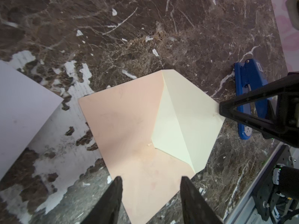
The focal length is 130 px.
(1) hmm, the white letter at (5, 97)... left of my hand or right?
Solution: Left.
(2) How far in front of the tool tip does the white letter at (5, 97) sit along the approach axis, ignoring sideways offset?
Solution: 43 mm.
